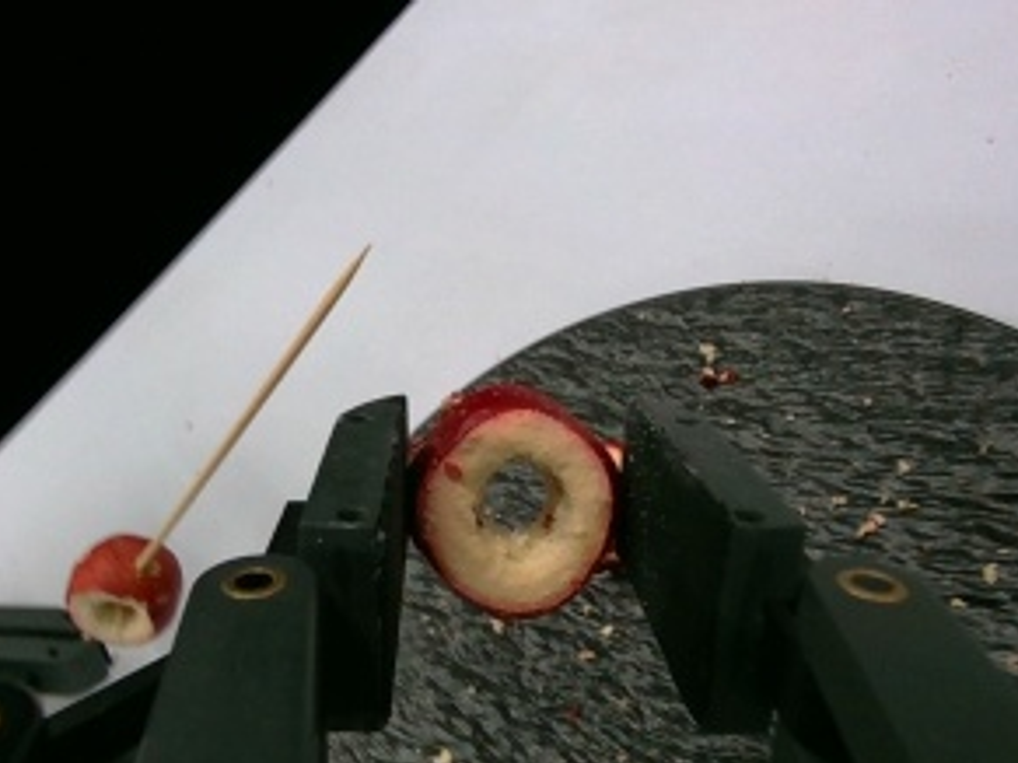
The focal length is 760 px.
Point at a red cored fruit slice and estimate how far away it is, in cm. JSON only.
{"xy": [512, 568], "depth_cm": 10.1}
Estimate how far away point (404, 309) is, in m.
0.323
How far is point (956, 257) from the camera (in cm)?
20.2
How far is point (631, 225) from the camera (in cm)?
27.7
